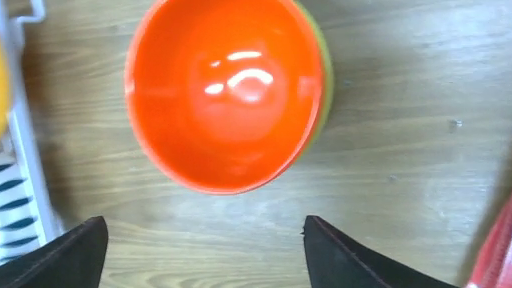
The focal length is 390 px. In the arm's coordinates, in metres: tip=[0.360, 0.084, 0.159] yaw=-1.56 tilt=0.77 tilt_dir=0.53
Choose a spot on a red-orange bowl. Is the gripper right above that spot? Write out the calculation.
Red-orange bowl: at (224, 79)
Where the gripper would land: (256, 189)
Gap right in the image ≈ -0.032 m
Gap up in the image ≈ 0.055 m
Image right, in the arm's axes = (cos(yaw), sin(yaw)) = (cos(-1.56), sin(-1.56)) = (0.011, -1.000)
Image up, in the arm's axes = (-sin(yaw), cos(yaw)) = (1.000, 0.011)
Move = gap right · image right + gap up · image up = -0.032 · (0.011, -1.000) + 0.055 · (1.000, 0.011) = (0.055, 0.033) m
Target = tip + move = (0.360, 0.084) + (0.055, 0.033) = (0.415, 0.117) m
Length of the move = √(0.055² + 0.033²) = 0.064 m
Lined up (within 0.02 m)? 0.064 ≥ 0.02, so no
